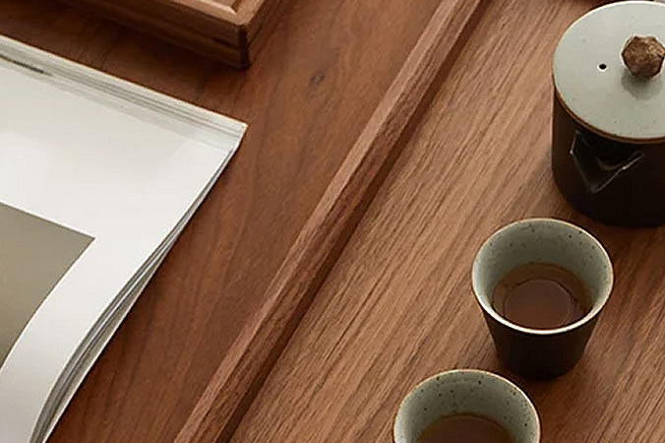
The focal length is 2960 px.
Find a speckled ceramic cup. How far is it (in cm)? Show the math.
Pixel: (548, 252)
Edge pixels: (536, 376), (546, 219)
Span in pixels = sqrt((546 - 536)^2 + (376 - 219)^2) = 157 px
Real span ≈ 8.1 cm
Depth = focal length * real span / span in pixels = 2960 * 8.1 / 157 = 152.7 cm
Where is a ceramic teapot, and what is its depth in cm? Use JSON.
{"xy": [638, 108], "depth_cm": 153.2}
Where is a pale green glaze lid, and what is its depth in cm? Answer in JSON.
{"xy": [630, 94], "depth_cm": 153.5}
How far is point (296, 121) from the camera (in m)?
1.662
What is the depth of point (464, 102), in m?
1.656
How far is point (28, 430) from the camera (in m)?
1.537
